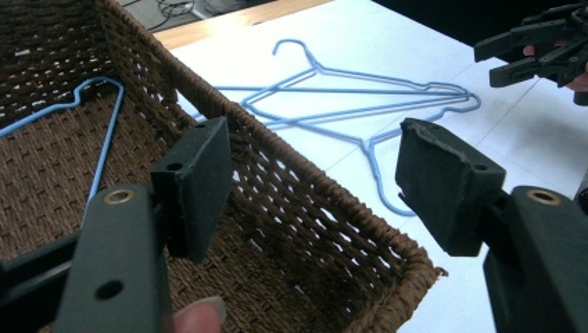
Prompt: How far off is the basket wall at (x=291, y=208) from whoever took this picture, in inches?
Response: 7 in, roughly.

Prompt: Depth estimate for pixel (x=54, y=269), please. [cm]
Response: 7 cm or so.

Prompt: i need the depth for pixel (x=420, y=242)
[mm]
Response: Around 273 mm.

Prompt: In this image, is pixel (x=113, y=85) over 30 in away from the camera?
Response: no

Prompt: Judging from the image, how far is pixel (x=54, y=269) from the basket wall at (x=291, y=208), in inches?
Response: I get 5 in.

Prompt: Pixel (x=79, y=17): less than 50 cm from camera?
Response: yes

